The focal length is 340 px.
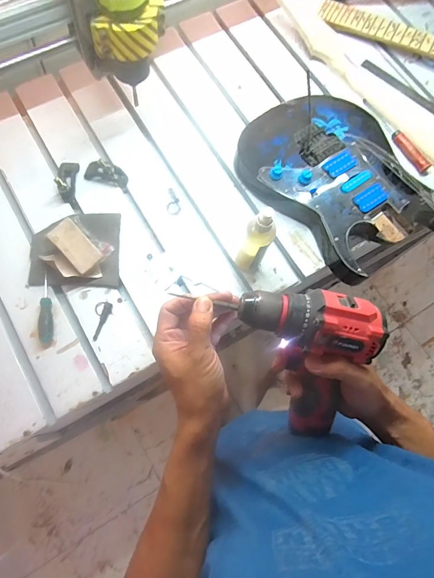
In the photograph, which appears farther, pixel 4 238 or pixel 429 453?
pixel 4 238

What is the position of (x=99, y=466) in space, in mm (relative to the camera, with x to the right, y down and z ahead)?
(-435, 657, 1203)

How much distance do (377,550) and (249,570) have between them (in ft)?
0.279

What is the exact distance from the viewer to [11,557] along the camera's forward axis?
1109 mm

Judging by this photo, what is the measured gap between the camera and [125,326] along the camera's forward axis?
0.611 m

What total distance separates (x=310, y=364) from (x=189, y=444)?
0.145 m

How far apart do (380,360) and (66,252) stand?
1311 millimetres

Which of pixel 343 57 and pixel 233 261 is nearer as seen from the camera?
pixel 233 261

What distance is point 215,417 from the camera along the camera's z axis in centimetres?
33.1

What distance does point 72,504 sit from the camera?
1.172 metres

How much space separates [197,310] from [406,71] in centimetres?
87.0

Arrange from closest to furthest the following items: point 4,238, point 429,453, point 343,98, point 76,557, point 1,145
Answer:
point 429,453, point 4,238, point 1,145, point 343,98, point 76,557

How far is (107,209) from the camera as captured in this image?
687 millimetres

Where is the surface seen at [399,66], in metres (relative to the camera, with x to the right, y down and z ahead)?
(0.422, -0.515, 0.863)

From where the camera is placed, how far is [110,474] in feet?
3.945

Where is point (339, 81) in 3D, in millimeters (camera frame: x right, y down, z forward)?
(272, -465, 826)

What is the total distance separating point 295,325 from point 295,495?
0.508 ft

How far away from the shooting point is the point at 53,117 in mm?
749

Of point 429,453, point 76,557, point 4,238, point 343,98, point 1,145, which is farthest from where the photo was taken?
point 76,557

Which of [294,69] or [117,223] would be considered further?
[294,69]

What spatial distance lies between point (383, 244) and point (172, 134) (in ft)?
1.622

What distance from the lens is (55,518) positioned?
1.160 metres

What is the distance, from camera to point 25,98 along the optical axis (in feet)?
2.488
